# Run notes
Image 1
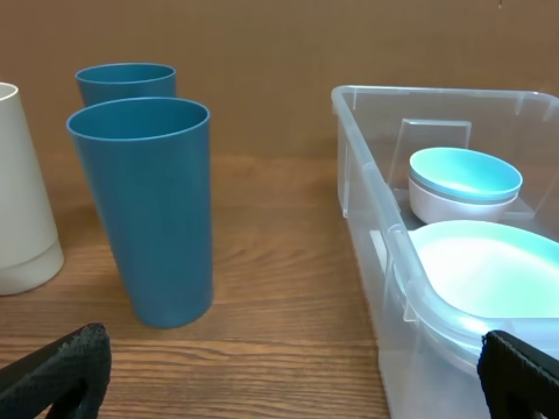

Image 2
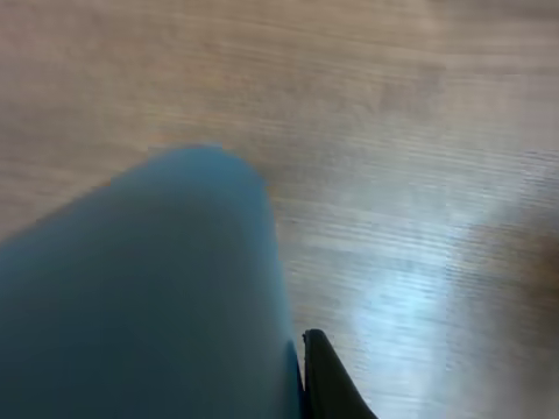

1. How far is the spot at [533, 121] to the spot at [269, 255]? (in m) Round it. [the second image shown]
Estimated: 0.18 m.
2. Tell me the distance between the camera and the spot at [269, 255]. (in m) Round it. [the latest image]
Somewhere near 0.21 m.
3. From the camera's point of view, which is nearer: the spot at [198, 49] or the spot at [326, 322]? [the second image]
The closer one is the spot at [326, 322].
